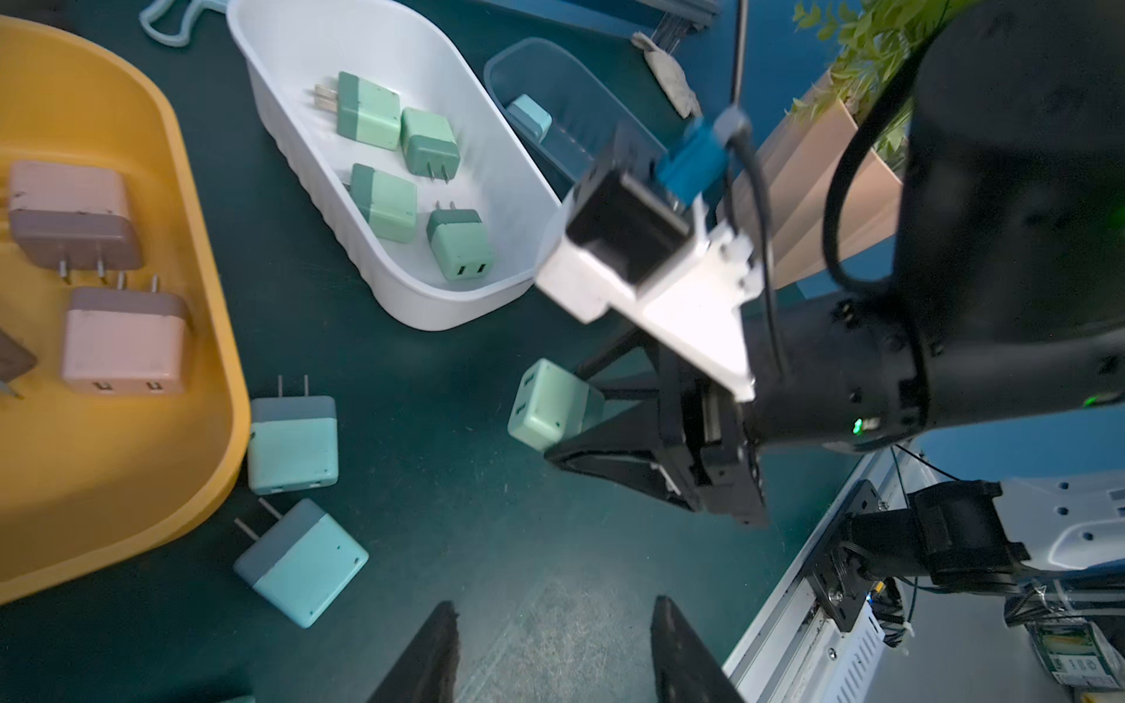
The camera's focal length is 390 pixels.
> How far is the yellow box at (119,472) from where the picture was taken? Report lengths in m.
Approximately 0.186m.
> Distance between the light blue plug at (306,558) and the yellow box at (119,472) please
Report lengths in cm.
They're about 9.6cm apart.
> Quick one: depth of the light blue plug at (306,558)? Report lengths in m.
Roughly 0.191m.
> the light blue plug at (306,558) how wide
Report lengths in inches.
About 1.7in.
